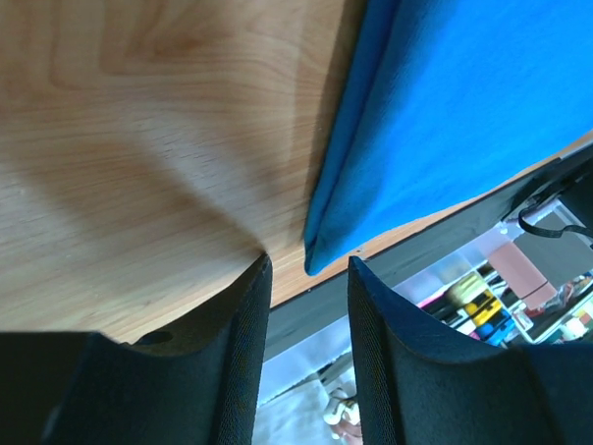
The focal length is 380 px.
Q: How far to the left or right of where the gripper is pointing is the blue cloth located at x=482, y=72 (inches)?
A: Maybe 1.8 inches right.
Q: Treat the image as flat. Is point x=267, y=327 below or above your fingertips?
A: In the image, point x=267, y=327 is below the fingertips.
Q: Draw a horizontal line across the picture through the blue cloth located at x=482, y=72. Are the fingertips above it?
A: No.
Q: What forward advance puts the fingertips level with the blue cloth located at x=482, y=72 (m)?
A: 0.011 metres along the approach axis.
